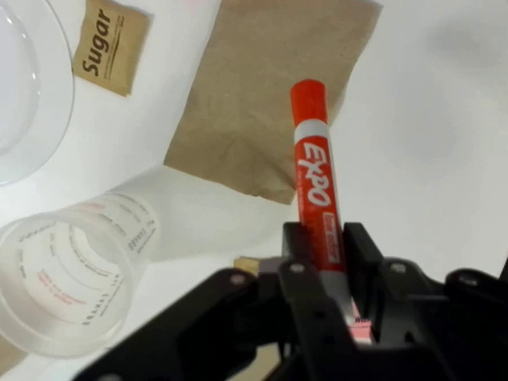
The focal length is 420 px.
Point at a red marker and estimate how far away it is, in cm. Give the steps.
Location: (317, 207)
Edge pixels: (298, 205), (336, 200)
Size in pixels = √((336 - 298)² + (205 - 200)²) = 38 px
Real size ≈ 1.5 cm
Depth = focal length · real size / size in pixels = 420 · 1.5 / 38 = 16.6 cm
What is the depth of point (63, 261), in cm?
30.5
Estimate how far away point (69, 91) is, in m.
0.319
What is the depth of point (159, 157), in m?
0.329
